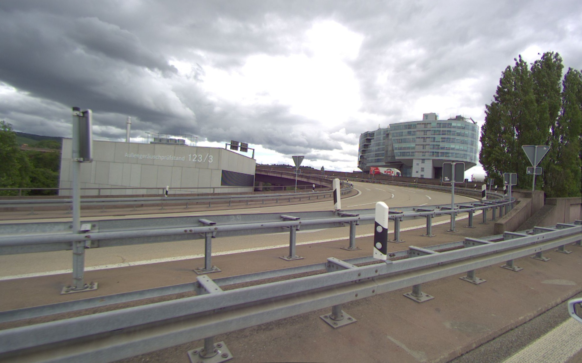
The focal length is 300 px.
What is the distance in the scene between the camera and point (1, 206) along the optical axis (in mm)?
13367

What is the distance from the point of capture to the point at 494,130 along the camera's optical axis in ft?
104

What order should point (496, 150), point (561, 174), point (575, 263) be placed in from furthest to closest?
point (561, 174) → point (496, 150) → point (575, 263)

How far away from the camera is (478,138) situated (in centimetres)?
3347

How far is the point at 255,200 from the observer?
20.2 m

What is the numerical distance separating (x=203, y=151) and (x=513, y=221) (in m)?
53.7

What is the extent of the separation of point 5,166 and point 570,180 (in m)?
78.7

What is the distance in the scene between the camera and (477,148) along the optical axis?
3347 cm

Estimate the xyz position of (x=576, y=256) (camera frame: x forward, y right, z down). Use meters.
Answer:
(6.02, 5.70, 1.42)

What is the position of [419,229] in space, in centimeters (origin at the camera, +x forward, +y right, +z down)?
(754, 317, 111)

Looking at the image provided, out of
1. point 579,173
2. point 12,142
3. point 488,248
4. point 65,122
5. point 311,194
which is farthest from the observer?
point 12,142

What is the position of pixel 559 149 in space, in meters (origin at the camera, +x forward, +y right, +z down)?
(34.90, 31.13, -3.81)

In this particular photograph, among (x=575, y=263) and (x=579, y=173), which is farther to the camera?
(x=579, y=173)

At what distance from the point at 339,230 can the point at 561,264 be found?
14.5ft

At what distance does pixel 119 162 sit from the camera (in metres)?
58.8

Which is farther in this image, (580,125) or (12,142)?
(12,142)

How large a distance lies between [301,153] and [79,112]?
69.5 ft

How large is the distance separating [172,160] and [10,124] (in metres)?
24.4

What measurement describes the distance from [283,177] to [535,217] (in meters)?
71.7

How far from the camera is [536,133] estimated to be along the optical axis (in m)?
30.3

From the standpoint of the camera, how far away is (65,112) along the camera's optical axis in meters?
3.13

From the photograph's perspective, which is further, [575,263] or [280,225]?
[575,263]

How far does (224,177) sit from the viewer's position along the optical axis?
58.4 metres
